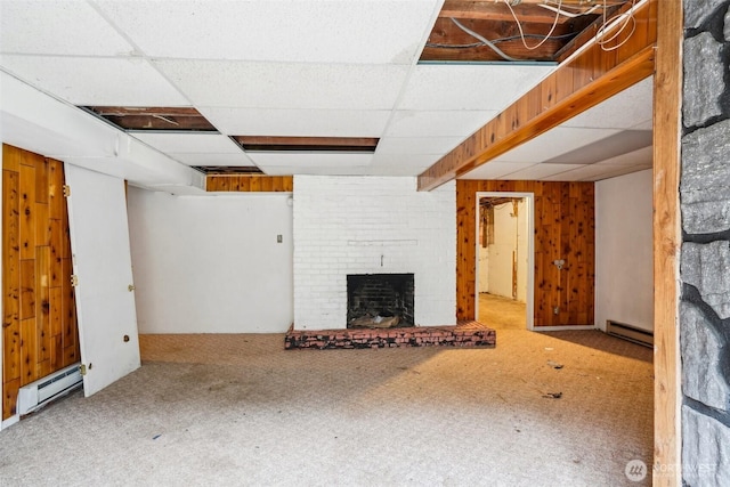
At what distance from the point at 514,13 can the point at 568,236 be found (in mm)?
4595

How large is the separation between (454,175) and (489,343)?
219cm

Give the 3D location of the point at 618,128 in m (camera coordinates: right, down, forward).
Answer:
(2.00, -0.91, 2.87)

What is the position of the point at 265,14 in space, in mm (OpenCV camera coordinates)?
(-390, -896, 1421)

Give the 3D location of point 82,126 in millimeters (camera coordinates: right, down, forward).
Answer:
(-1978, -823, 2547)

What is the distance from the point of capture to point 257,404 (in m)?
2.92

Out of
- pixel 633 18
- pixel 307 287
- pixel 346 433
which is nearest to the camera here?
pixel 633 18

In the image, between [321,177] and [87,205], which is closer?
[87,205]

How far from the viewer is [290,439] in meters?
2.39

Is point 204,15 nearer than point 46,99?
Yes

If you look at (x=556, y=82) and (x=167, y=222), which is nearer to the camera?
(x=556, y=82)

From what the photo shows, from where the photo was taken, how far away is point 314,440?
7.79 feet

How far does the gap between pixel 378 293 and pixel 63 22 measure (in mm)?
4145

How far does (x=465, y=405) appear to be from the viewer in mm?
2875

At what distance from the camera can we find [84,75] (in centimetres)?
195

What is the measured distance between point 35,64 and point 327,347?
3.60 m

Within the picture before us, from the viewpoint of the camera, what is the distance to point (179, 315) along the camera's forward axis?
17.0 ft

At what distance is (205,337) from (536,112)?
4.77 m

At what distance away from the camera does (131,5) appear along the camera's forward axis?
1.36m

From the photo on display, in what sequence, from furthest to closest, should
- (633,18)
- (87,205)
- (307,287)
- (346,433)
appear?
(307,287) → (87,205) → (346,433) → (633,18)

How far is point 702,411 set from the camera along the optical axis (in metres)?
1.18

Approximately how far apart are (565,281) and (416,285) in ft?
7.54

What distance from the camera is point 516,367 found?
12.2ft
